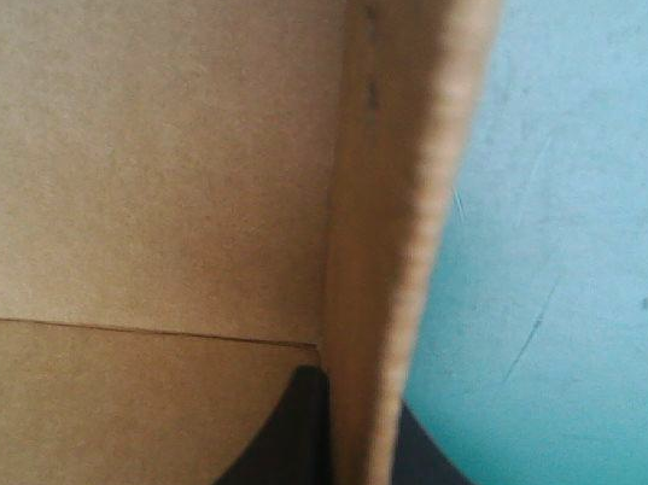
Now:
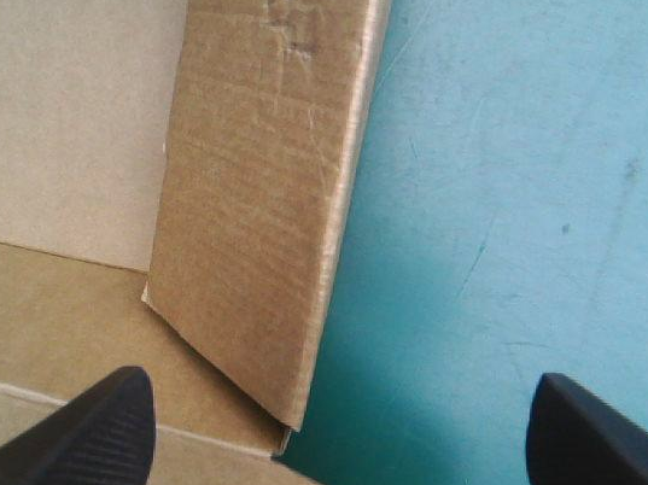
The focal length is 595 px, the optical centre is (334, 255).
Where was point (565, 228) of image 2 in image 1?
[646, 302]
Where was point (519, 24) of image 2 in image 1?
[603, 41]
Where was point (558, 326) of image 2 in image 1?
[627, 418]
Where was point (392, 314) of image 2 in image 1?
[425, 396]
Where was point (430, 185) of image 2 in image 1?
[477, 245]
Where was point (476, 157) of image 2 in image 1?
[536, 212]
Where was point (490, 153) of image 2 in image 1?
[555, 208]
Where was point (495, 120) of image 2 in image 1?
[564, 165]
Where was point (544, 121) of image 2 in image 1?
[628, 168]
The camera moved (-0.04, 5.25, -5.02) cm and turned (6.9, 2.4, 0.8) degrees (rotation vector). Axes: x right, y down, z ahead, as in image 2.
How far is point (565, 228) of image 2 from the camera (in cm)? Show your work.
Match in image 1: (646, 302)
Lens distortion: small
Without the rotation = (646, 302) rotated by (-6.9, -2.4, -0.8) degrees = (621, 369)
Disparity in y = 369 − 228 = 141 px
Pixels from centre = 369 − 255 = 114 px
Depth = (focal length × move down − pixels from centre × move ahead) ÷ disparity = (595 × 5.25 − 114 × (-5.02)) ÷ 141 = (3123.75 − (-572.28)) ÷ 141 = 3696.03 ÷ 141 = 26.2 cm
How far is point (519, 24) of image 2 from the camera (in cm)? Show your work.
Match in image 1: (603, 41)
Lens distortion: small
Without the rotation = (603, 41) rotated by (-6.9, -2.4, -0.8) degrees = (562, 119)
Disparity in y = 119 − 24 = 95 px
Pixels from centre = 119 − 255 = -136 px
Depth = (focal length × move down − pixels from centre × move ahead) ÷ disparity = (595 × 5.25 − (-136) × (-5.02)) ÷ 95 = (3123.75 − 682.72) ÷ 95 = 2441.03 ÷ 95 = 25.7 cm
